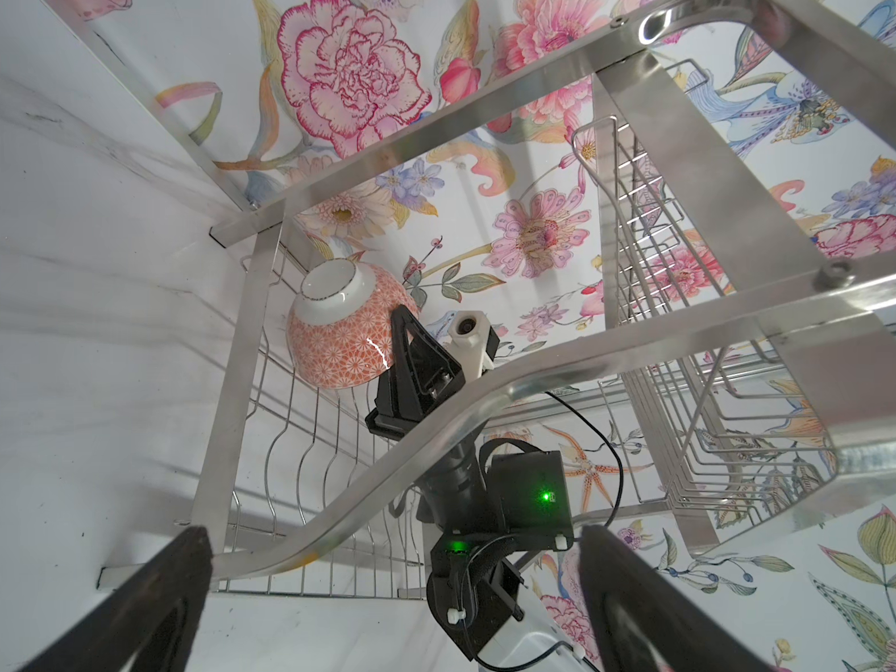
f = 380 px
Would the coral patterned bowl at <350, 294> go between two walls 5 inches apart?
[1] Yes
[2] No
[1] Yes

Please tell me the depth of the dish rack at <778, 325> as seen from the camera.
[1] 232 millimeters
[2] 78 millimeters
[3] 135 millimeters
[3] 135 millimeters

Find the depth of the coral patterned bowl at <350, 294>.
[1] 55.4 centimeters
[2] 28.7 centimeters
[2] 28.7 centimeters

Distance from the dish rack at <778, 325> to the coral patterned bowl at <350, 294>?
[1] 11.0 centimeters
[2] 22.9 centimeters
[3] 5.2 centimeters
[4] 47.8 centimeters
[2] 22.9 centimeters

